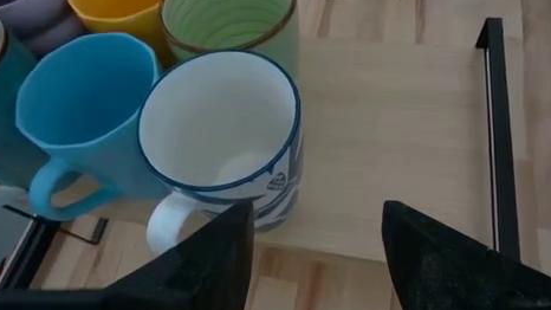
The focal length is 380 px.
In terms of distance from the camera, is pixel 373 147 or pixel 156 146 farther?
pixel 373 147

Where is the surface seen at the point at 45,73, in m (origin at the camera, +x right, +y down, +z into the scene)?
(-0.143, -0.051, 0.243)

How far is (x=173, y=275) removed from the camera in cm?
6.5

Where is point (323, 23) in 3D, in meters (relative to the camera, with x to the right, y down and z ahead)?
(0.070, -0.191, 0.552)

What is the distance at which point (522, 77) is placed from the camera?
1.541 feet

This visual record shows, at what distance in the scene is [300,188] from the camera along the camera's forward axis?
0.920ft

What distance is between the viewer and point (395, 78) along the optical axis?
1.042 feet

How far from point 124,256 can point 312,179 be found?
0.857ft

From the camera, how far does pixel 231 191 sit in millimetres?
183

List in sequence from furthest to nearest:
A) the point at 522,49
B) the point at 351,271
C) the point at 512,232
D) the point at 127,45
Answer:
the point at 522,49 → the point at 351,271 → the point at 127,45 → the point at 512,232

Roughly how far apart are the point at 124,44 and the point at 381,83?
0.649 feet

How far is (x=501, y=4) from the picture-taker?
0.529 meters

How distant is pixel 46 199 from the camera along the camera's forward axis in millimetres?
220

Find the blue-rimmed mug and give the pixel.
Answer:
(222,134)

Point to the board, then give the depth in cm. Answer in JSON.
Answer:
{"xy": [406, 140], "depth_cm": 28.9}

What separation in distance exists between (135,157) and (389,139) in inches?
7.16

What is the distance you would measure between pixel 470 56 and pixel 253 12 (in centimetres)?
18.8

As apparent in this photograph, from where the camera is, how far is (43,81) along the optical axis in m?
0.242

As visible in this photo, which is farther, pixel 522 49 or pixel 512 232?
pixel 522 49
